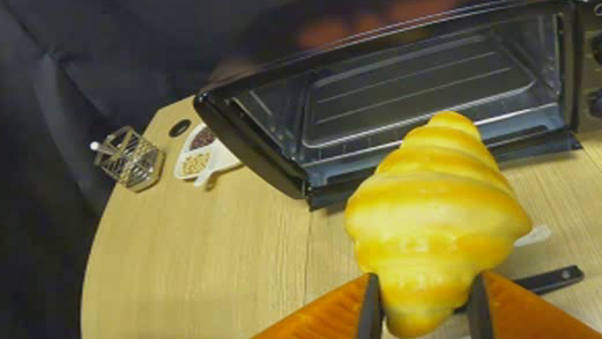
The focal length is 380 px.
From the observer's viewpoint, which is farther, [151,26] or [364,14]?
[151,26]

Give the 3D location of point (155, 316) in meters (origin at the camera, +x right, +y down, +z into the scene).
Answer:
(-0.205, 0.211, 0.430)

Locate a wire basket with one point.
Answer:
[128, 159]

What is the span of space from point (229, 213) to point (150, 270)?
16.0 centimetres

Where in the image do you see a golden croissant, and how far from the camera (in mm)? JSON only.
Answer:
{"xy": [435, 205], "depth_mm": 131}

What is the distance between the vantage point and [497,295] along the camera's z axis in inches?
4.30

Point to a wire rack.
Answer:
(416, 94)

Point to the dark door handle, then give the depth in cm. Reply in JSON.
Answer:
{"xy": [551, 281], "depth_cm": 21.8}

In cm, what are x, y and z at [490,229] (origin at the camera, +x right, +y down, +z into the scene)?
(6.9, 2.7, 12.6)

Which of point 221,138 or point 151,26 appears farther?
point 151,26

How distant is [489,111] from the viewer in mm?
332

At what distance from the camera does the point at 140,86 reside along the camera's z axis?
0.969 m

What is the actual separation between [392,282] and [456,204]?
4.2 centimetres

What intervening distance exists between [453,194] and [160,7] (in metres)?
0.876

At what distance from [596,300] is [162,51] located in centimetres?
99.6

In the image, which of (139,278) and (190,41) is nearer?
(139,278)

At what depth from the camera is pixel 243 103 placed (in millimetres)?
323

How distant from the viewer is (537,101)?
309 mm

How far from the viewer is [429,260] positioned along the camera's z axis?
129 millimetres

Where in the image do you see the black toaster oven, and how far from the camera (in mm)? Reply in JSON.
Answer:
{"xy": [428, 0], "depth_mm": 261}

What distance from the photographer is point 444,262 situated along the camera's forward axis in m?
0.127

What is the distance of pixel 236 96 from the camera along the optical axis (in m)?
0.298

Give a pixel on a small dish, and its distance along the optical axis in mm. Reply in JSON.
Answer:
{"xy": [202, 155], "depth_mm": 617}
